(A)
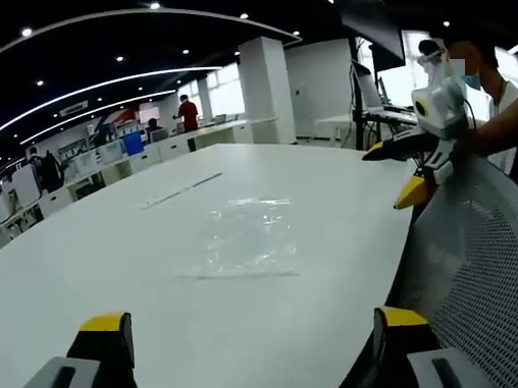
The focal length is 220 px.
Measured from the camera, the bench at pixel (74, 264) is 32 cm away.
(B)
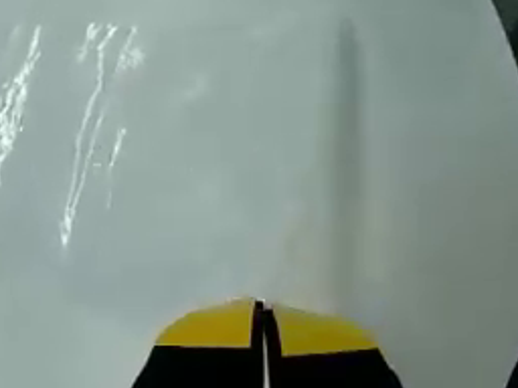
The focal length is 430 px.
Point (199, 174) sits 22 cm from the camera.
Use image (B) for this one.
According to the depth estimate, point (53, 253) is 22 cm from the camera.
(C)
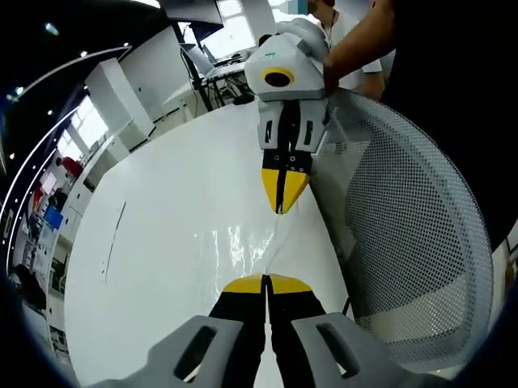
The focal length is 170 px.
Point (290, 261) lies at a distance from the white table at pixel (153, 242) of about 30 cm.
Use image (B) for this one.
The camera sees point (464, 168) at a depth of 21 cm.
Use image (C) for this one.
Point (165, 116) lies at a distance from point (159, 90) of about 82 cm.
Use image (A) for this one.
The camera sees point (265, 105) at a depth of 417 cm.
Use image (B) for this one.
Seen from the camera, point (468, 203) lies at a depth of 20 cm.
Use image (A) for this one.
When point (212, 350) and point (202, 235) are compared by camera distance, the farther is point (202, 235).
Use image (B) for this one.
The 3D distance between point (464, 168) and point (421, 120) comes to 4 cm.
